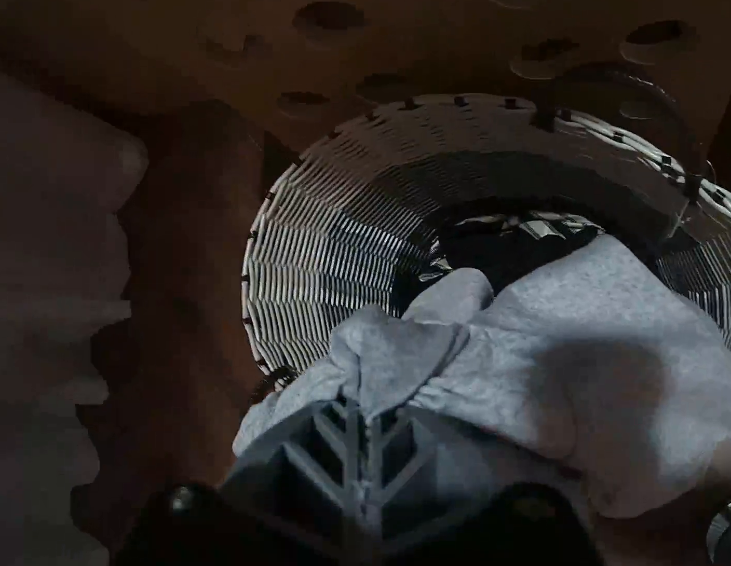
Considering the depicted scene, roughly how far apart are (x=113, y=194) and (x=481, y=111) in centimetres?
88.2

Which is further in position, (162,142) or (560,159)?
(162,142)

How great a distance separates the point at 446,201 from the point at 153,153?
73.5 centimetres

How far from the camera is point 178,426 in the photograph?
2.963 ft

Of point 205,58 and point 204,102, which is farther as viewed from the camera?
point 204,102

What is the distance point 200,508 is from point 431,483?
0.128 feet

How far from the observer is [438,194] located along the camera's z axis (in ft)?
1.849

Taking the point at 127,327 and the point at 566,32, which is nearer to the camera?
the point at 566,32

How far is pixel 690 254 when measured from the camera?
378mm

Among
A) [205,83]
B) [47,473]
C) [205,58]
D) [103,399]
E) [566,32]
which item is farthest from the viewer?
[103,399]

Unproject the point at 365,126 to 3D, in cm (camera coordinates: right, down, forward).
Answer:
(0.0, -13.1, 41.6)

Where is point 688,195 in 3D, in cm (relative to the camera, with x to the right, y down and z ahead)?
(21.5, -5.7, 31.6)

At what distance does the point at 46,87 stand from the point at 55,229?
274 millimetres

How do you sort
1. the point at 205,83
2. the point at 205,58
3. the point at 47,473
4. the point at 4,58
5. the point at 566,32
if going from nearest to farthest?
the point at 566,32
the point at 205,58
the point at 205,83
the point at 4,58
the point at 47,473

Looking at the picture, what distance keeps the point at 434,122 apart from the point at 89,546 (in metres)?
1.047

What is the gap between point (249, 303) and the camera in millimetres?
460

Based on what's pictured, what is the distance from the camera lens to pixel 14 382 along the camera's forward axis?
84.3 centimetres

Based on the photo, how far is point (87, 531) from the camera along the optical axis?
3.230 feet

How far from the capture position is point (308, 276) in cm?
51.8

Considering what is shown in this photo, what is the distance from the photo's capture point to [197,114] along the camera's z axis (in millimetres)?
998

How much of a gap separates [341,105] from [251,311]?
210mm

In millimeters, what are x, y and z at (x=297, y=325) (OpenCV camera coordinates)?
(-67, 42, 494)

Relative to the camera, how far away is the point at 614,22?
319 mm
